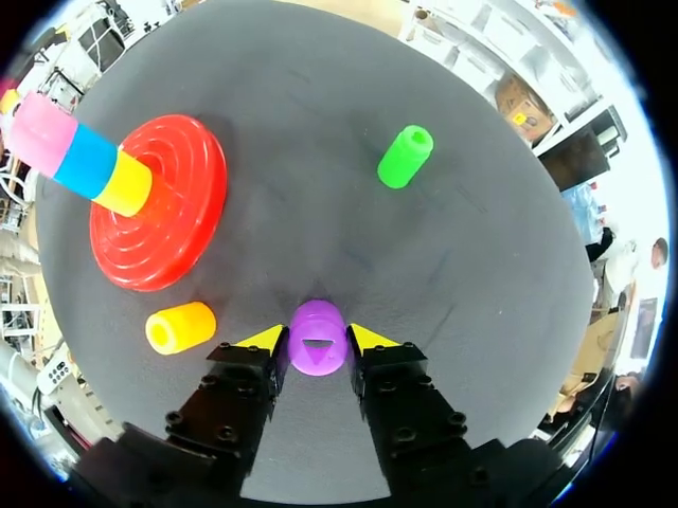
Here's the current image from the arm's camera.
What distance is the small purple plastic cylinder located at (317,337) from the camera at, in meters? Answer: 0.091
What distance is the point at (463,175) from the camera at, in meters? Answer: 0.180
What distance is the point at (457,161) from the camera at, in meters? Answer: 0.181
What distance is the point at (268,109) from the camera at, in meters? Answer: 0.179
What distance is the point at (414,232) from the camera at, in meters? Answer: 0.170
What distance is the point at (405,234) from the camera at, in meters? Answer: 0.169
